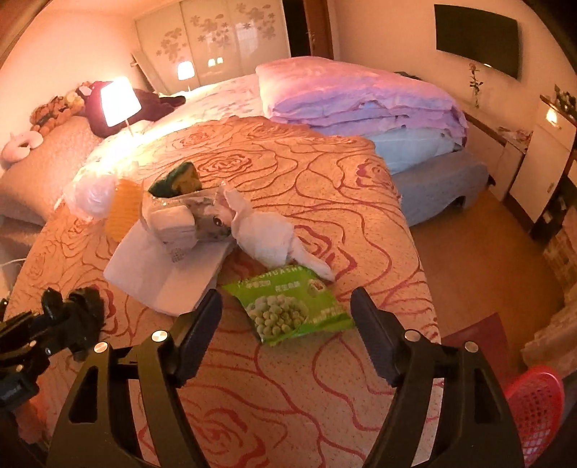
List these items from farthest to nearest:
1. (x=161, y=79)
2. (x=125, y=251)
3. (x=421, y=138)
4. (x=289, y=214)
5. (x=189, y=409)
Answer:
(x=161, y=79)
(x=421, y=138)
(x=289, y=214)
(x=125, y=251)
(x=189, y=409)

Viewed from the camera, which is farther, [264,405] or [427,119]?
[427,119]

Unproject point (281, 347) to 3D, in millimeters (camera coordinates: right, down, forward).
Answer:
(-3, 61, 113)

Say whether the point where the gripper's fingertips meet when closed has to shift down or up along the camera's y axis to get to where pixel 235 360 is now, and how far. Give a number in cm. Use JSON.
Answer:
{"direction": "down", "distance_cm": 3.3}

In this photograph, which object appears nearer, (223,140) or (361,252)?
(361,252)

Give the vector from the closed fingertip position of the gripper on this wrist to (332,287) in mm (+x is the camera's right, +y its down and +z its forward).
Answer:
(28, -6, 4)

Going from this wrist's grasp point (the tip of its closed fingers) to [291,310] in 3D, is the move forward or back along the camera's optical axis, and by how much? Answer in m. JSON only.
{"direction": "back", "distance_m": 0.021}

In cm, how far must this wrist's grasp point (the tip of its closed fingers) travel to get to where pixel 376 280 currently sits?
5.7

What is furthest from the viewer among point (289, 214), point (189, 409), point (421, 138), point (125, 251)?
point (421, 138)

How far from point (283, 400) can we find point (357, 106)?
74.0cm

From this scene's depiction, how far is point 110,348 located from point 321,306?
104 millimetres

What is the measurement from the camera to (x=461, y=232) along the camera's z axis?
82.6 cm

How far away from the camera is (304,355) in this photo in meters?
0.109

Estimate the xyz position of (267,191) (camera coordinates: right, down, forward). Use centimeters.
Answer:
(-1.8, -4.2, 20.2)

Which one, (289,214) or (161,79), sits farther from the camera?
(161,79)

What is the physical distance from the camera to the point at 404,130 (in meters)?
0.642

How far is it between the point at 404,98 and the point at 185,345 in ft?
2.808

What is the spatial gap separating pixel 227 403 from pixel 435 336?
12.5 cm

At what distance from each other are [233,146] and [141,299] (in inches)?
9.20

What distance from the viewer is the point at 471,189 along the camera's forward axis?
77.4 cm

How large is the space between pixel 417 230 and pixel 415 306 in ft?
2.977

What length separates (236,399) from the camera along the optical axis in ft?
0.309

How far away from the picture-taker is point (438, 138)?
2.222 feet

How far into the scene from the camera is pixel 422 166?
0.721 meters

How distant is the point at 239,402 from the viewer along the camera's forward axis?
93mm

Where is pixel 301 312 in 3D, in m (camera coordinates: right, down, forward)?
(0.008, 0.038, 0.108)

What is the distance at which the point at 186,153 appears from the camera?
0.340 meters
